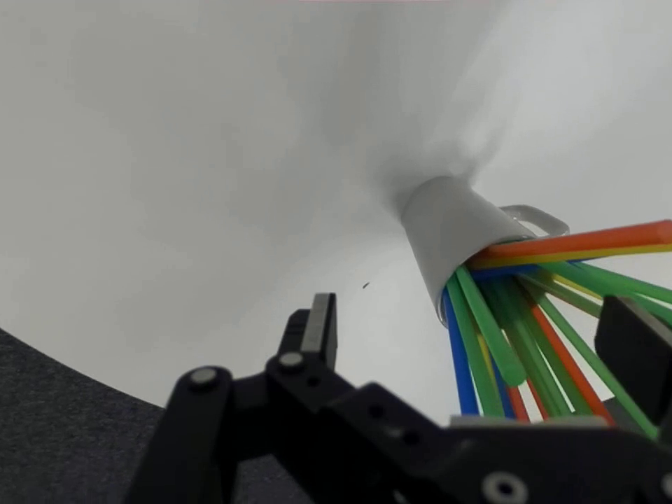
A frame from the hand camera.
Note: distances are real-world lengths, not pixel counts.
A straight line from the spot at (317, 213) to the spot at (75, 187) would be 16.3 cm long.
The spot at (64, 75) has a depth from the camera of 28.4 cm.
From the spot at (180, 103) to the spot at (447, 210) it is 19.1 cm.
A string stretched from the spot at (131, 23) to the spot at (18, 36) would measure 5.7 cm.
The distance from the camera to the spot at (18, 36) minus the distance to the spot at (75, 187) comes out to -5.5 cm.
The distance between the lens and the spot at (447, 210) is 34.0 cm.
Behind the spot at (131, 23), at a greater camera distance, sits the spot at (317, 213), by 10.1 cm.
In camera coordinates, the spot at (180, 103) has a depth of 30.5 cm.
